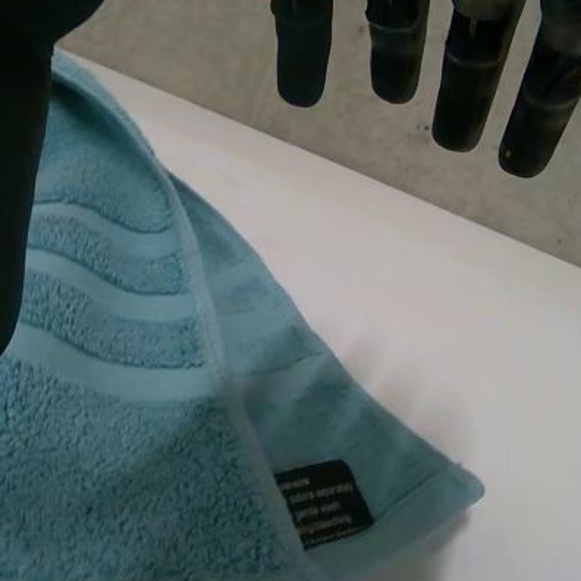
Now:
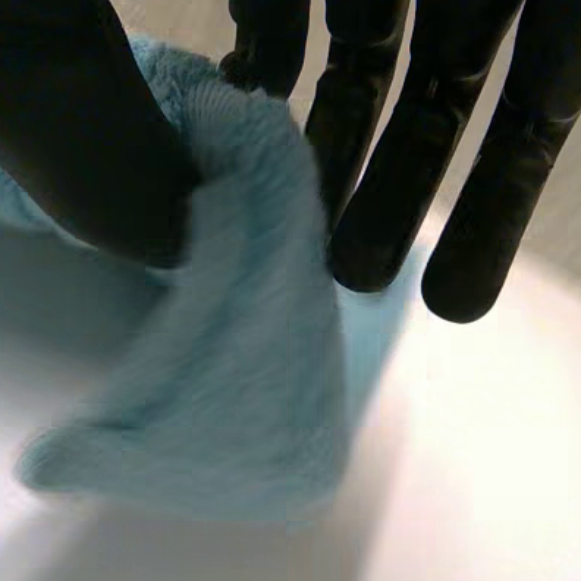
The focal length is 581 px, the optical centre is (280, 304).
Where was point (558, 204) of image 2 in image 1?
out of view
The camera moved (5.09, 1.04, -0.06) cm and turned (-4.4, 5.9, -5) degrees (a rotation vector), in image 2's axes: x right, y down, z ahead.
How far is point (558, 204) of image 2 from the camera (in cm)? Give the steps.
In image 1: out of view, so can't triangulate
Depth by eye ≈ 62.7 cm
